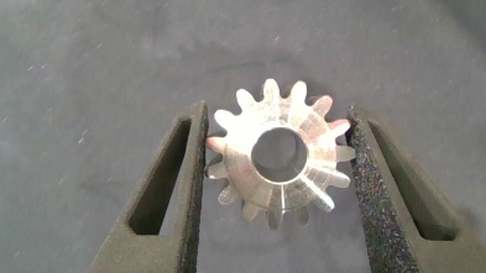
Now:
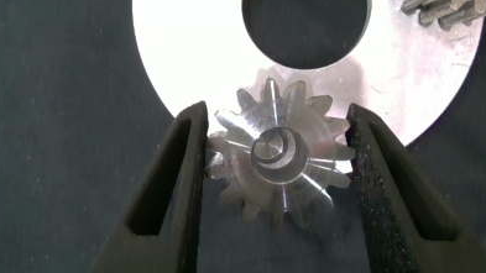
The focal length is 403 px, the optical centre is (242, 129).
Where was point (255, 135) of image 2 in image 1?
moved
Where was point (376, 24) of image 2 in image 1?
out of view
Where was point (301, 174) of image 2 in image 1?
moved
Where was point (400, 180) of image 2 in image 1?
on the gripper
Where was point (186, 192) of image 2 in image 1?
on the gripper
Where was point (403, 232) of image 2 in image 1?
on the gripper
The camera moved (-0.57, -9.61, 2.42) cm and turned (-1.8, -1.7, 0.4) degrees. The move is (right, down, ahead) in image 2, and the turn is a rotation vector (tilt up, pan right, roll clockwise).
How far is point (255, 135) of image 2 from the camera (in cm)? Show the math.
Same point in image 1: it moved, so can't triangulate
Estimated depth ≈ 11.1 cm
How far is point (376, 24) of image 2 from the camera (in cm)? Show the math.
Same point in image 1: out of view, so can't triangulate
Estimated depth ≈ 15.7 cm
